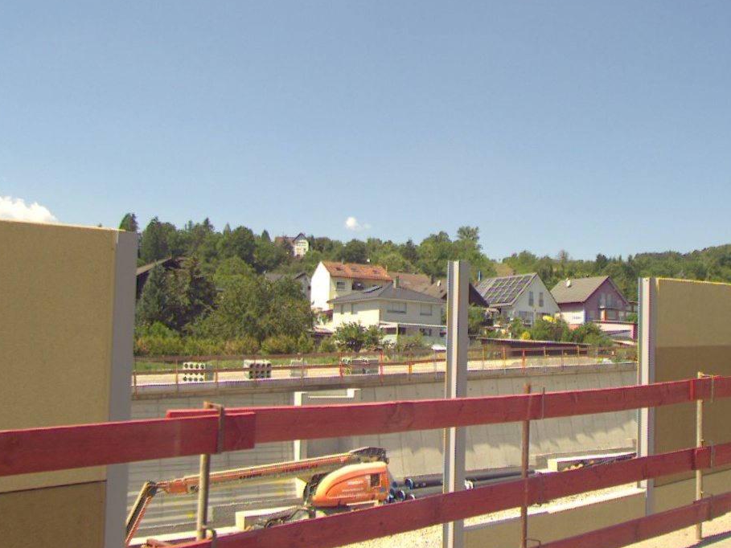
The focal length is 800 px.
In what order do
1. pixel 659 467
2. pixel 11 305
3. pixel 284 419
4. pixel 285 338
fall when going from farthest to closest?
pixel 285 338
pixel 284 419
pixel 659 467
pixel 11 305

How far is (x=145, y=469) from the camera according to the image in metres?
30.0

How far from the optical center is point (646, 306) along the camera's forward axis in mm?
14728

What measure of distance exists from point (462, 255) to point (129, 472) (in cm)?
2216

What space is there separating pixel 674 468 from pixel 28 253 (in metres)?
11.9

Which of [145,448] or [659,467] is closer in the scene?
[659,467]

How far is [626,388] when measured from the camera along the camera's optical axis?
5069 mm

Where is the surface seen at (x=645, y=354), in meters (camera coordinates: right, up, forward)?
(5.18, -1.44, 14.62)

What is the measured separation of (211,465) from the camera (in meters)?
31.7

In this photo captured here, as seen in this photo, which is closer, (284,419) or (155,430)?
(155,430)

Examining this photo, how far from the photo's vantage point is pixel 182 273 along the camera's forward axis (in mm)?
79523

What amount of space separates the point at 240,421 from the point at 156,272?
46.5 meters

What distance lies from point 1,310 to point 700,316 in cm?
1288

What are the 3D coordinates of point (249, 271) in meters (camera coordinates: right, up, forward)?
(-9.95, 0.08, 69.24)

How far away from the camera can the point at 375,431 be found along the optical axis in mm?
37224

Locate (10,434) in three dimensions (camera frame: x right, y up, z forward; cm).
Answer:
(-332, -146, 748)

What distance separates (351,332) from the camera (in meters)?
78.4

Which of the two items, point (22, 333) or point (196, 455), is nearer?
point (22, 333)

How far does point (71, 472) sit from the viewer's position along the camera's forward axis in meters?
28.3

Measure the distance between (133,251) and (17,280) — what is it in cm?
119

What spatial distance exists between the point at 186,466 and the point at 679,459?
2114cm

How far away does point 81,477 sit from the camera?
28527mm

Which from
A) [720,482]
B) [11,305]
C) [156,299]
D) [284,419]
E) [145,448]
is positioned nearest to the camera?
[11,305]
